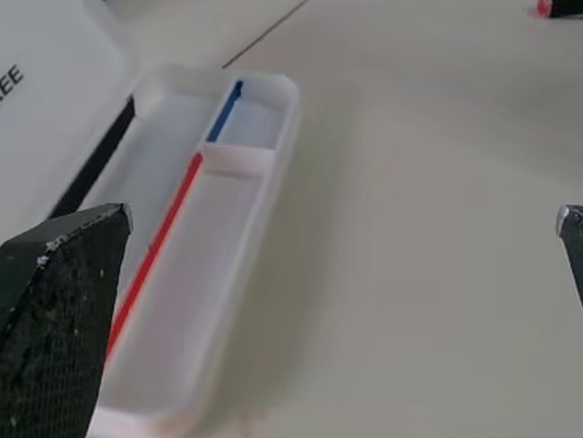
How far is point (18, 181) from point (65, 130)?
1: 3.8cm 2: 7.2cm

1: 3.8cm

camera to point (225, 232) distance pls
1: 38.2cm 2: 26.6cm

2: 26.6cm

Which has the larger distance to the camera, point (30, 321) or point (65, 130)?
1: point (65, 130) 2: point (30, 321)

1: point (65, 130)

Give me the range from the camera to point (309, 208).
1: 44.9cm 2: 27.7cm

2: 27.7cm

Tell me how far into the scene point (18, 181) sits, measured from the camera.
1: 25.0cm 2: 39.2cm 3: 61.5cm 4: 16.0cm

1: 25.0cm

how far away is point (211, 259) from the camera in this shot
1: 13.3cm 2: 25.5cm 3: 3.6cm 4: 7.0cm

2: 25.5cm

